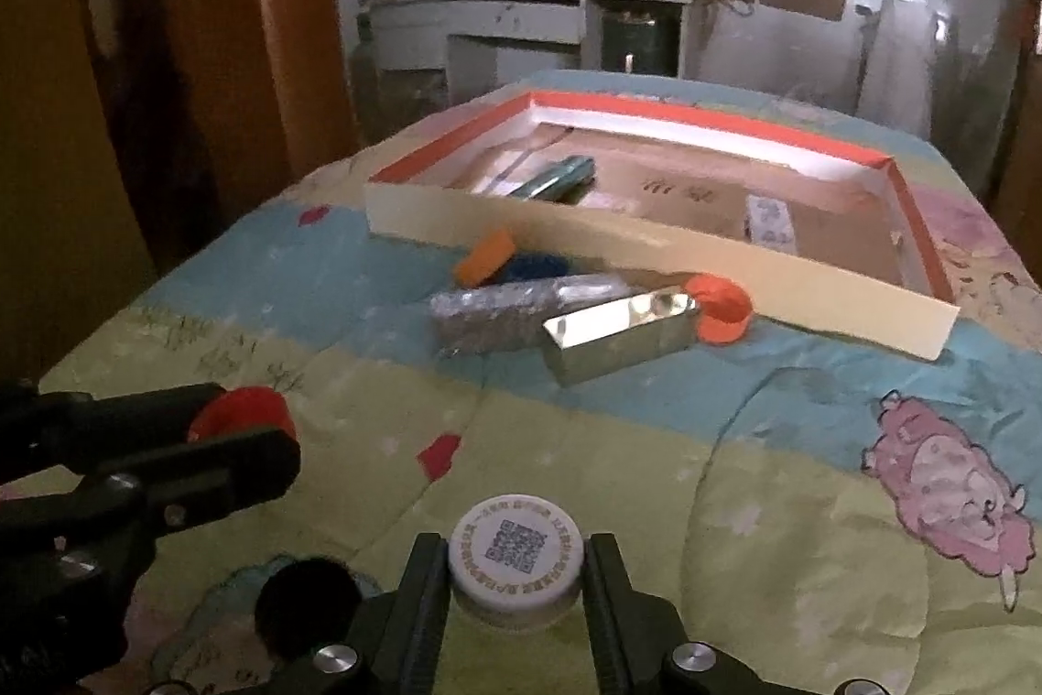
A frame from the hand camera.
For my lab report, what is the width of the white cap at (517, 547)? Report lengths in cm.
2.8 cm.

What's the spatial distance between the white cap at (517, 547) and the orange cap at (725, 311)? Report lengths in cm.
14.4 cm.

Tell me the distance from the viewpoint to the orange cap at (725, 311). Report lengths in cm.
21.4 cm.

